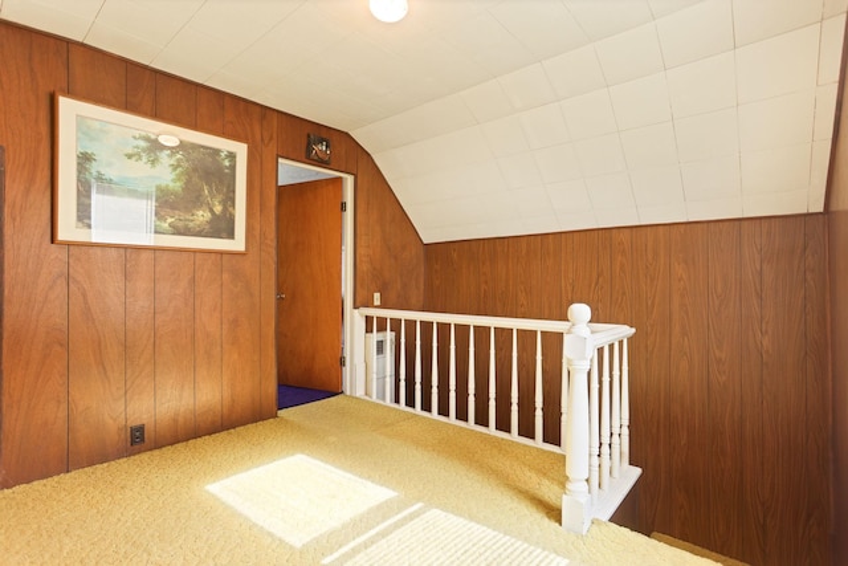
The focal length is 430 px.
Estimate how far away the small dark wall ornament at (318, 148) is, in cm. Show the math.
Edges: (318, 135), (318, 162)
Real size ≈ 21.0 cm
Size in the image = 162 - 135 = 27 px
Depth = focal length · real size / size in the image = 430 · 21.0 / 27 = 334.4 cm
